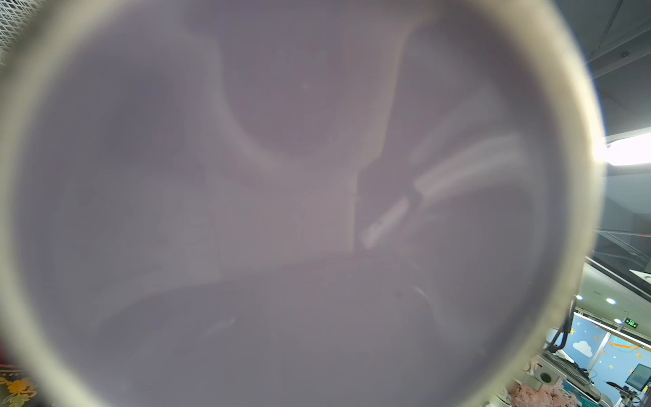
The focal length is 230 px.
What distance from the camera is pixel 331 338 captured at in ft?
0.223

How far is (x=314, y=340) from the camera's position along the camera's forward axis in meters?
0.066

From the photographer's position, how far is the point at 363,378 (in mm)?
71

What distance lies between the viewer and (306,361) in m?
0.065

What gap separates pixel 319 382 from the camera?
0.210ft
